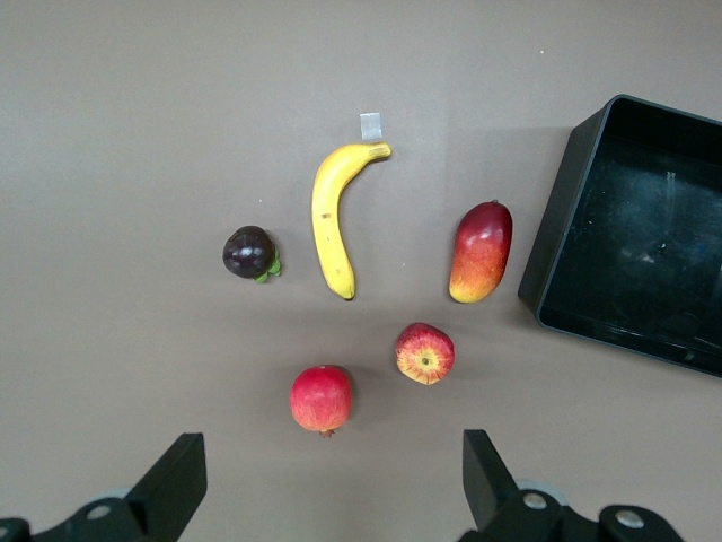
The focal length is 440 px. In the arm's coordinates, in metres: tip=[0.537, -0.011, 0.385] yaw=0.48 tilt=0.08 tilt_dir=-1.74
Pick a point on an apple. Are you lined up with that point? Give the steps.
Apple: at (424, 349)
Spot straight below the gripper: (372, 277)
Offset right in the picture ≈ 0.061 m
Offset up in the picture ≈ -0.074 m
Picture right, in the arm's axes = (cos(yaw), sin(yaw)) = (cos(0.48), sin(0.48)) = (0.887, 0.462)
Picture up, in the arm's axes = (-sin(yaw), cos(yaw)) = (-0.462, 0.887)
Move = offset right × picture right + offset up × picture up = 0.061 × (0.887, 0.462) + (-0.074) × (-0.462, 0.887) = (0.088, -0.037) m
Target = tip + move = (0.537, -0.011) + (0.088, -0.037) = (0.625, -0.048) m
Distance to move = √(0.088² + (-0.037)²) = 0.095 m
Lined up (within 0.02 m)? 0.095 ≥ 0.02, so no
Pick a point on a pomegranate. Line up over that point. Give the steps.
Pomegranate: at (322, 394)
Spot straight below the gripper: (372, 277)
Offset right in the picture ≈ -0.059 m
Offset up in the picture ≈ -0.129 m
Picture right, in the arm's axes = (cos(yaw), sin(yaw)) = (cos(0.48), sin(0.48)) = (0.887, 0.462)
Picture up, in the arm's axes = (-sin(yaw), cos(yaw)) = (-0.462, 0.887)
Move = offset right × picture right + offset up × picture up = -0.059 × (0.887, 0.462) + (-0.129) × (-0.462, 0.887) = (0.007, -0.142) m
Target = tip + move = (0.537, -0.011) + (0.007, -0.142) = (0.544, -0.153) m
Distance to move = √(0.007² + (-0.142)²) = 0.142 m
Already lined up (within 0.02 m)? 0.142 ≥ 0.02, so no
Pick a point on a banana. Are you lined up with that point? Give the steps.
Banana: at (346, 160)
Spot straight below the gripper: (372, 277)
Offset right in the picture ≈ -0.025 m
Offset up in the picture ≈ 0.139 m
Picture right, in the arm's axes = (cos(yaw), sin(yaw)) = (cos(0.48), sin(0.48)) = (0.887, 0.462)
Picture up, in the arm's axes = (-sin(yaw), cos(yaw)) = (-0.462, 0.887)
Move = offset right × picture right + offset up × picture up = -0.025 × (0.887, 0.462) + 0.139 × (-0.462, 0.887) = (-0.086, 0.112) m
Target = tip + move = (0.537, -0.011) + (-0.086, 0.112) = (0.451, 0.101) m
Distance to move = √((-0.086)² + 0.112²) = 0.141 m
Lined up (within 0.02 m)? 0.141 ≥ 0.02, so no
